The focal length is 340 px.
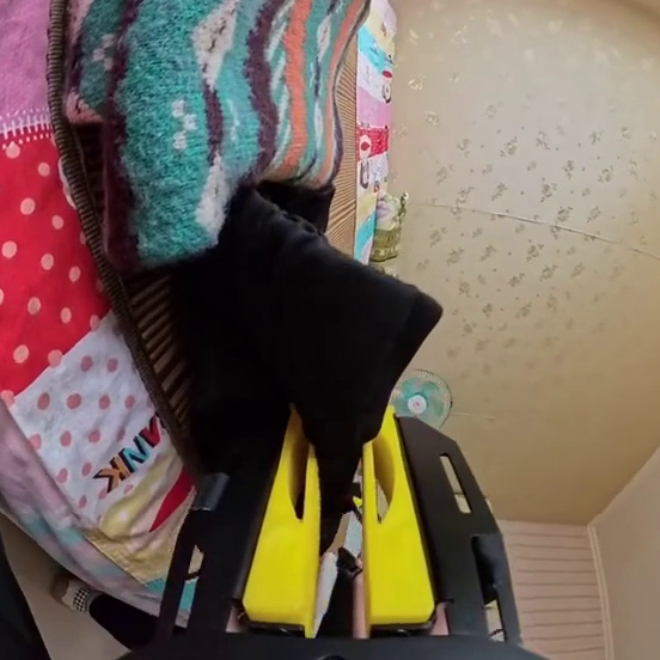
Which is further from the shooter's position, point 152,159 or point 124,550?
point 124,550

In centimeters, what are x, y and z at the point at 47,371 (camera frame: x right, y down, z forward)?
(-16.7, 1.4, 15.8)

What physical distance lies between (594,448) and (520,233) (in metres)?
1.898

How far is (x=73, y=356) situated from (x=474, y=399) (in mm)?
2485

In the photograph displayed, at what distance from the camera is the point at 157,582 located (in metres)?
0.264

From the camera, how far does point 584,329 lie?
5.892 ft

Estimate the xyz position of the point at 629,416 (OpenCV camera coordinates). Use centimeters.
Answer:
(231.3, 52.3, 189.7)

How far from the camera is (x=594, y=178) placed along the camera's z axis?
142.2 centimetres

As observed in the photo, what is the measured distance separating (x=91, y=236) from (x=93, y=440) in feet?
0.449

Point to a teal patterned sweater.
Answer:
(224, 41)

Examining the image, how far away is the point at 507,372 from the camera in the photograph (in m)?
2.109

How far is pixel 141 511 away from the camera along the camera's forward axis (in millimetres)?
240

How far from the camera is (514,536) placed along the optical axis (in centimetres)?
257.7

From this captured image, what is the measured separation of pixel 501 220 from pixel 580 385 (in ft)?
4.254

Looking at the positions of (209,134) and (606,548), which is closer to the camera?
(209,134)

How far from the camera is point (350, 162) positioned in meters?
0.963

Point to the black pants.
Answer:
(295,328)

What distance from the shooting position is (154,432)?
0.830 feet

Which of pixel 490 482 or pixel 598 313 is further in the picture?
pixel 490 482
